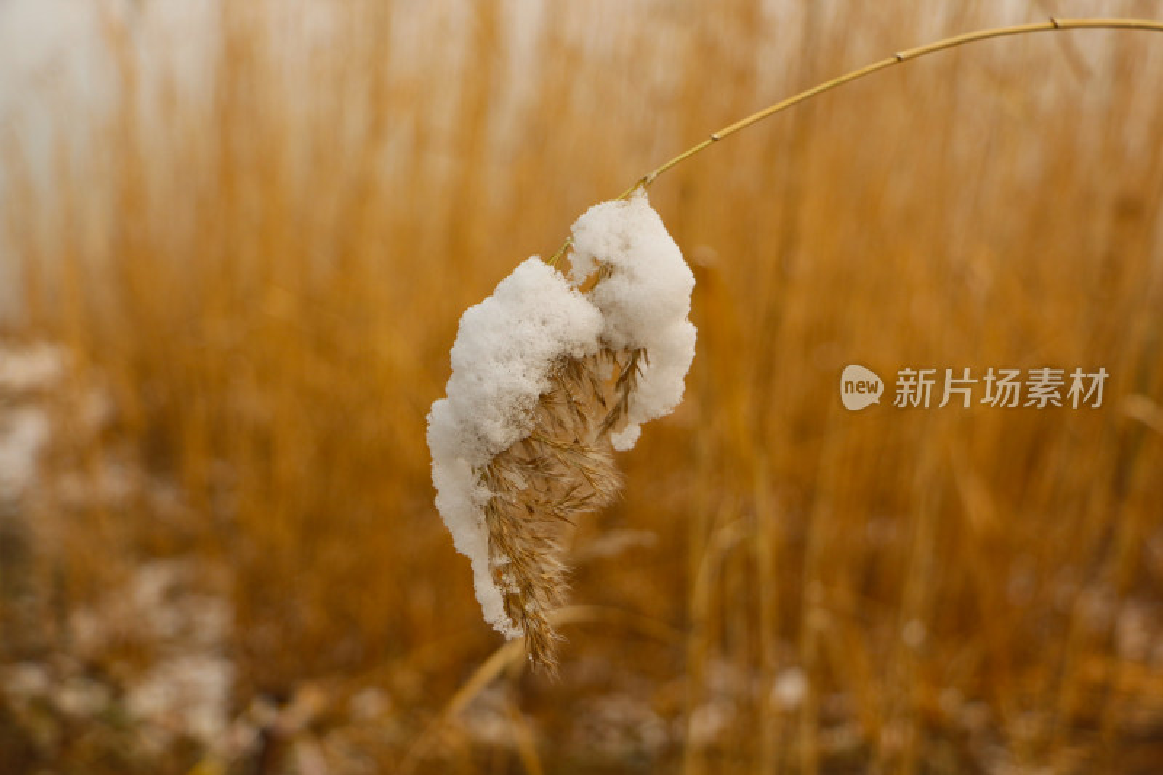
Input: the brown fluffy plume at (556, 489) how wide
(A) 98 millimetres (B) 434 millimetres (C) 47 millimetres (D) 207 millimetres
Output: (C)
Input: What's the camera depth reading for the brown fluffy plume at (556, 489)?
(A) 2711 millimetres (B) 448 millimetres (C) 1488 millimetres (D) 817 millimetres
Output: (B)
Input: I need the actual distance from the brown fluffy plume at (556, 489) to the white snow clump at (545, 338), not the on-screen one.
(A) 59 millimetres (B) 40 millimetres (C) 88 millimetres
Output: (A)
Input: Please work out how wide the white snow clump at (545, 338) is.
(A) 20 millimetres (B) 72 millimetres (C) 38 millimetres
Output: (B)
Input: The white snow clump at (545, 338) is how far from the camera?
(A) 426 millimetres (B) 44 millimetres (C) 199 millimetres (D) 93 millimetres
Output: (A)
